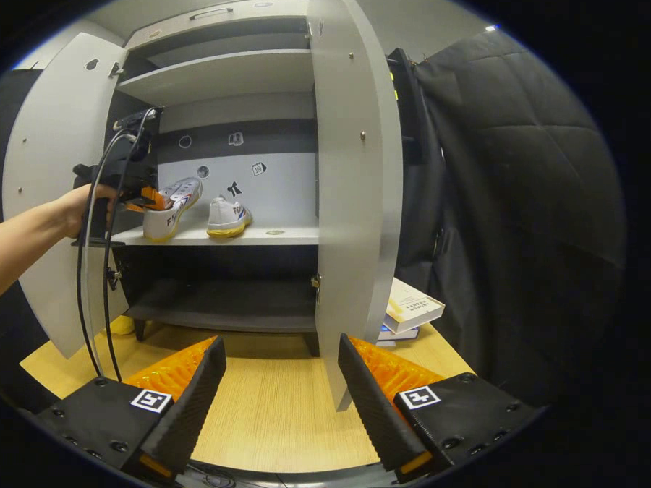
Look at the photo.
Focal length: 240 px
(1) How far from the camera would you say point (367, 279) is in cm?
Solution: 17.7
(2) 10 cm — is point (361, 195) closer than that to the camera? (yes/no)
Solution: No.
(3) Along the viewing direction, how far away is point (322, 396) in cm?
Solution: 40.8
(4) Give me the direct distance from point (367, 279) to point (322, 396). Give it in cm.
Solution: 42.2
